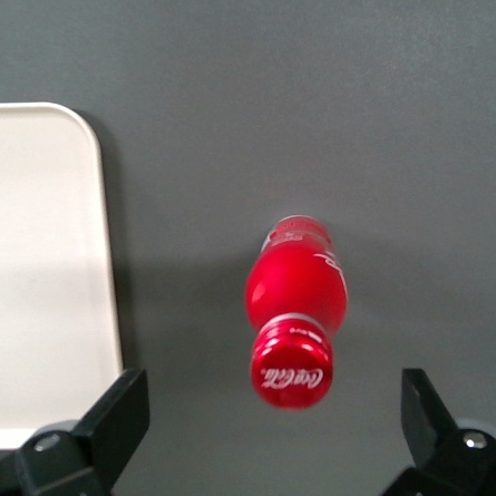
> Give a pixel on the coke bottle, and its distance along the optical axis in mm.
<294, 309>, 169 millimeters
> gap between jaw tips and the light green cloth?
no light green cloth in view
